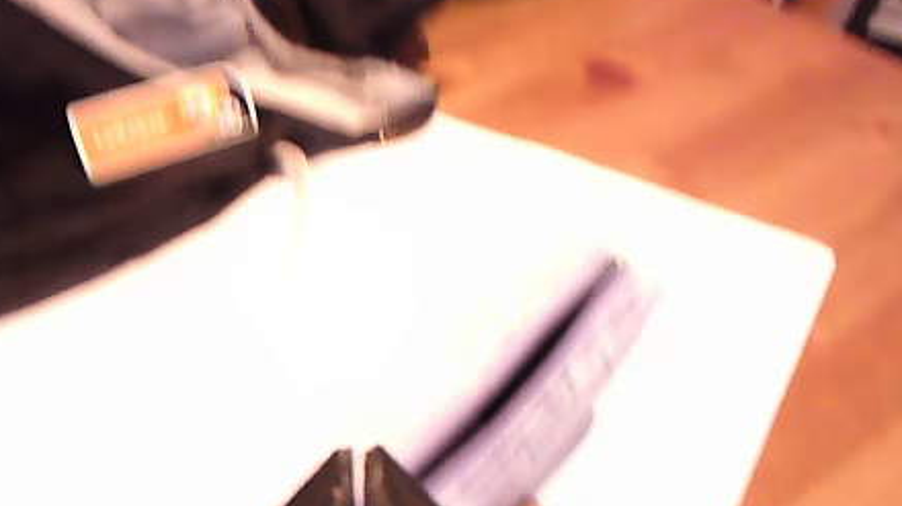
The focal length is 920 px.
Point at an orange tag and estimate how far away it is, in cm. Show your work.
Position in the image: (138, 130)
Edge pixels: (76, 147), (249, 97)
Span in the image = √((249 - 76)² + (147 - 97)²) = 180 px
Actual span ≈ 10.0 cm
Distance from the camera = focal length · actual span / span in the image = 920 · 10.0 / 180 = 51.1 cm
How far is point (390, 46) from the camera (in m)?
0.546
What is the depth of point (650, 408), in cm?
38.8
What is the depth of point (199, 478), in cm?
36.4
